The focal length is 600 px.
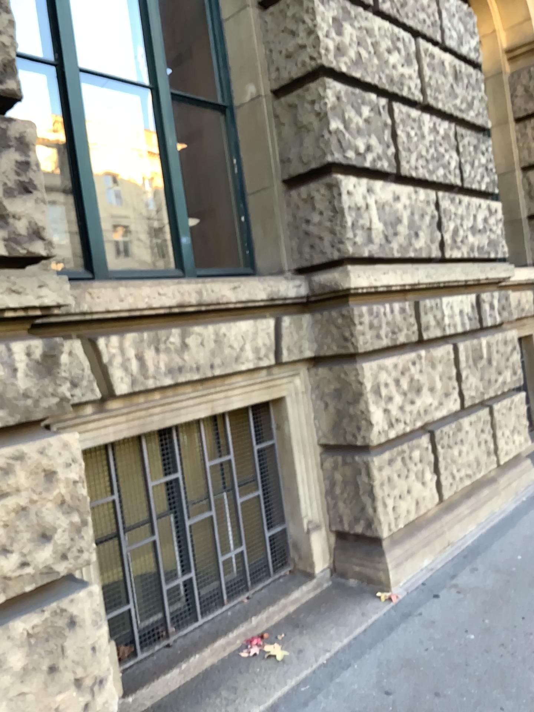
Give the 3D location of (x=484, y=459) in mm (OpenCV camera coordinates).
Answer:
(1557, 790, 4254)

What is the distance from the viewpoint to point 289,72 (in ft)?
10.9

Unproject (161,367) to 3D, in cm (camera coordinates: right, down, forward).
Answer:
(-46, 8, 262)

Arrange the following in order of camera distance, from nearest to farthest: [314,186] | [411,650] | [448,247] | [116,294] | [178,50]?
[116,294] < [411,650] < [314,186] < [448,247] < [178,50]

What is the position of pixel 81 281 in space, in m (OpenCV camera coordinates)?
(-0.68, -0.25, 2.20)

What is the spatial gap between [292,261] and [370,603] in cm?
187

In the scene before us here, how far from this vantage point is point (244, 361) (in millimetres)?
3023

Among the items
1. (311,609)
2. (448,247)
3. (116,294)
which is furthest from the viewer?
(448,247)

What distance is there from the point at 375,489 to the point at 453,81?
3112 mm

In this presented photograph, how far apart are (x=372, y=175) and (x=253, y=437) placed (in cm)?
164

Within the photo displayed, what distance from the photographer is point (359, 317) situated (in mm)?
3299

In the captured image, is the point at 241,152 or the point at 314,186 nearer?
the point at 314,186

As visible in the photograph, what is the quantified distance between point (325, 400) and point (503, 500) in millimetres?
1758

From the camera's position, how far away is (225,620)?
2.92 metres

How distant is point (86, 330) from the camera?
2340 millimetres

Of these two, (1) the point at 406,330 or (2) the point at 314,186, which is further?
(1) the point at 406,330

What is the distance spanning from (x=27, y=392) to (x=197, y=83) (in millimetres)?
3310

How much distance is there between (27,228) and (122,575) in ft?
5.07

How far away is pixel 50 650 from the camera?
184 cm

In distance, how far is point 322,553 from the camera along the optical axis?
3.30 metres

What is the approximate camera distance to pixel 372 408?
3.30m

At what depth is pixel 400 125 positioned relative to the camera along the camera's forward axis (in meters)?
3.71
